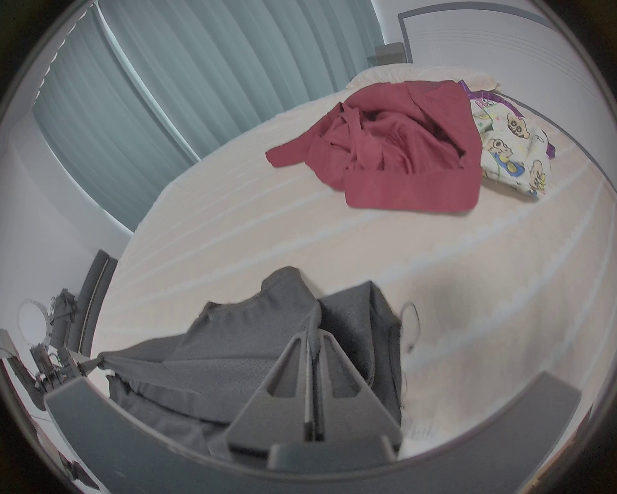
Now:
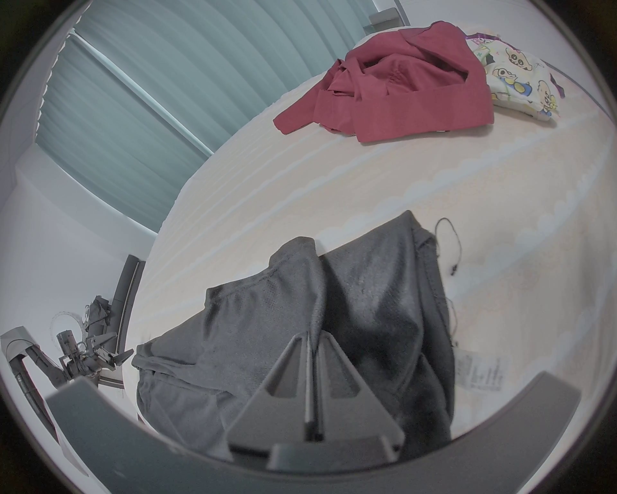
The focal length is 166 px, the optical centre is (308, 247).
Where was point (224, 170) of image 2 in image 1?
[210, 188]
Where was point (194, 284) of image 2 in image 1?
[173, 314]
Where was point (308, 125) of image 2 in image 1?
[299, 164]
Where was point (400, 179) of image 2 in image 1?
[379, 256]
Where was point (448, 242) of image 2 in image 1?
[409, 325]
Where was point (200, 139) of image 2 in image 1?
[189, 142]
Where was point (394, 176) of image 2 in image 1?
[375, 251]
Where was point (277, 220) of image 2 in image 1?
[262, 272]
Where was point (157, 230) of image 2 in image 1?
[132, 229]
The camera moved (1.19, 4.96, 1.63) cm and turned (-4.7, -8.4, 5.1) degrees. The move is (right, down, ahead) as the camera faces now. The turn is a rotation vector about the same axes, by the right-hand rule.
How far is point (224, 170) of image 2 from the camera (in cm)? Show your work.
Match in image 1: (210, 188)
Lens distortion: too large to triangulate
Depth ≈ 48.7 cm
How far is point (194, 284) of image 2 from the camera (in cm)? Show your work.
Match in image 1: (173, 314)
Lens distortion: too large to triangulate
Depth ≈ 24.8 cm
